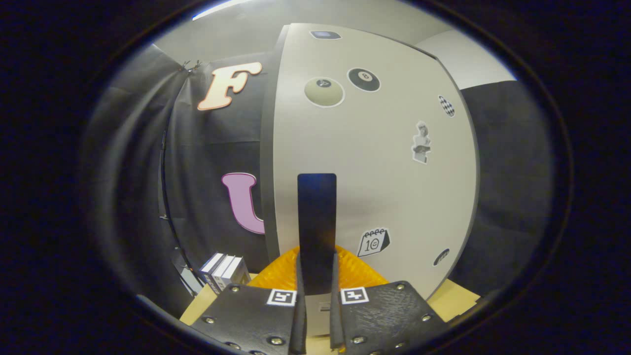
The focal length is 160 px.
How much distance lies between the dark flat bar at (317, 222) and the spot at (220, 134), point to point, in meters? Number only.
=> 0.463
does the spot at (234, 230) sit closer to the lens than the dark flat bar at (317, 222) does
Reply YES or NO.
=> NO.
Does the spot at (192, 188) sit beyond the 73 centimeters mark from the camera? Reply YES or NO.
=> NO.
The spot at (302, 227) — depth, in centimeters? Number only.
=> 11.4
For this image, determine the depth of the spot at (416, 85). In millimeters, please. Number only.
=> 158
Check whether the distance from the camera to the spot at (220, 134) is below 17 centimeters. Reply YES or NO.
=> NO.
